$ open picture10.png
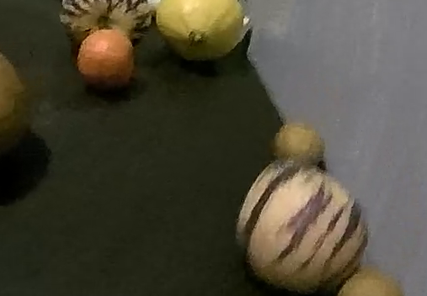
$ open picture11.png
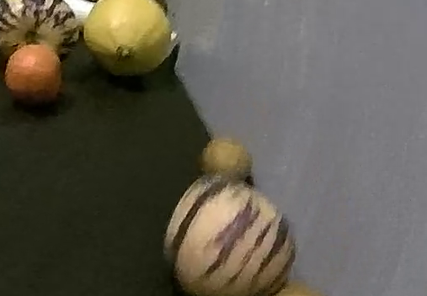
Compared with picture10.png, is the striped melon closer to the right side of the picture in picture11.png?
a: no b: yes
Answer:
a
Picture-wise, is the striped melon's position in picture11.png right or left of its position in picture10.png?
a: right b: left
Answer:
b
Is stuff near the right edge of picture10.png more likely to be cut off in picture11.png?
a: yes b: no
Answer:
b
